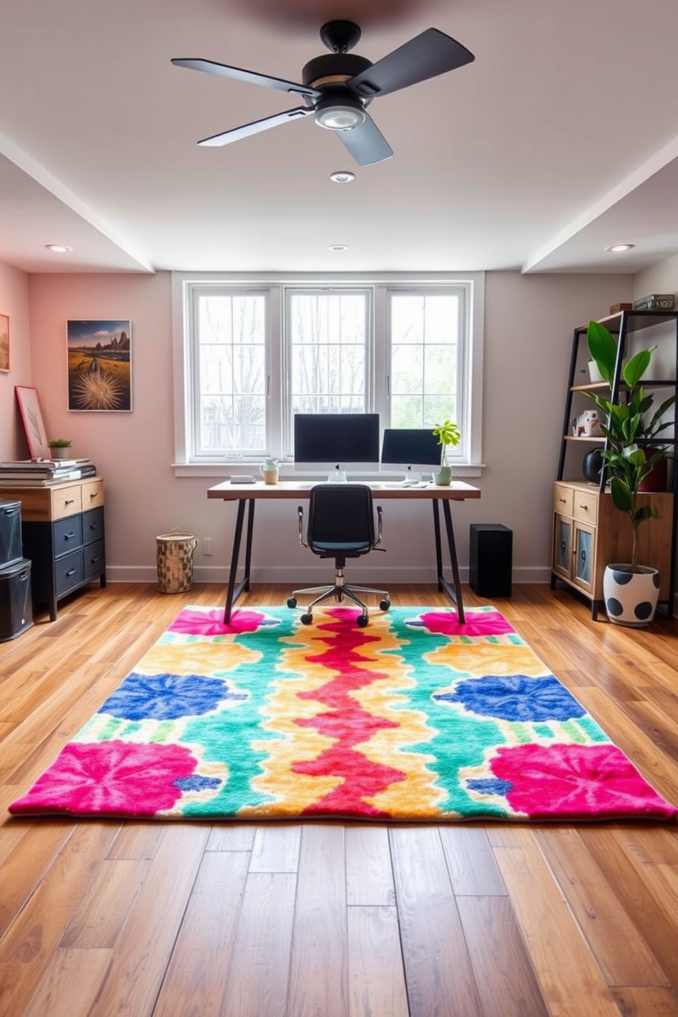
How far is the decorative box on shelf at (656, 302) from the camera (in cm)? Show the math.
Endpoints: (632, 303), (675, 303)
Real span ≈ 26.7 cm
Span in pixels = 675 - 632 = 43 px
Focal length ≈ 680 px
Depth = focal length · real span / span in pixels = 680 · 26.7 / 43 = 422.2 cm
